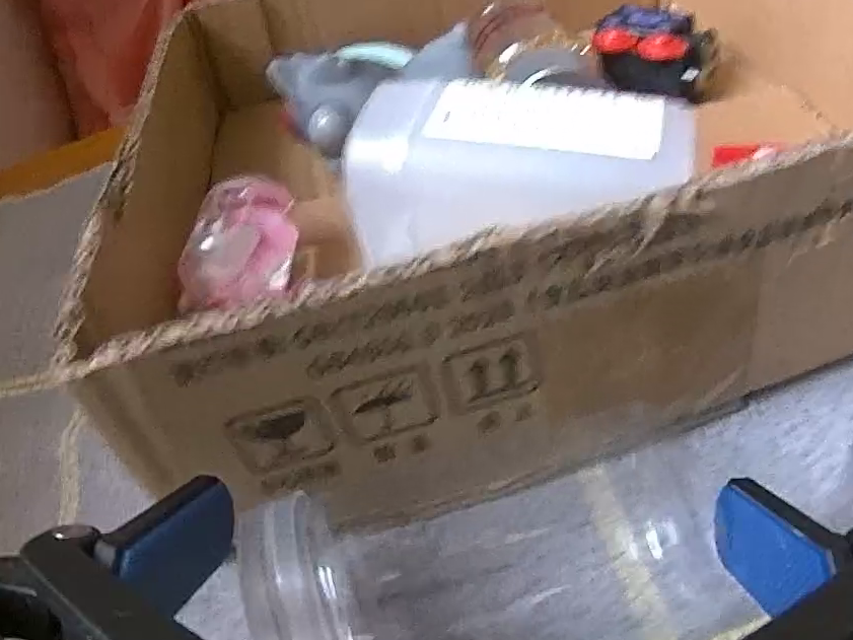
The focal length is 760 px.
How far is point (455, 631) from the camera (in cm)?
16.3
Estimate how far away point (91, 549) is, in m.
0.09
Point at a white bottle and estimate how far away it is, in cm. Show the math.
Position in the image: (440, 162)
Edge pixels: (344, 184), (668, 98)
Span in the image = sqrt((668 - 344)^2 + (184 - 98)^2) = 335 px
Actual span: about 8.1 cm
Depth = focal length * actual span / span in the image = 760 * 8.1 / 335 = 18.4 cm
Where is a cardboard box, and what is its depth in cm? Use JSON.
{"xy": [502, 359], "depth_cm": 15.7}
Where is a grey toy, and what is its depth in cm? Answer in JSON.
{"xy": [322, 89], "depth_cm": 24.4}
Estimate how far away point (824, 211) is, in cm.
15.7
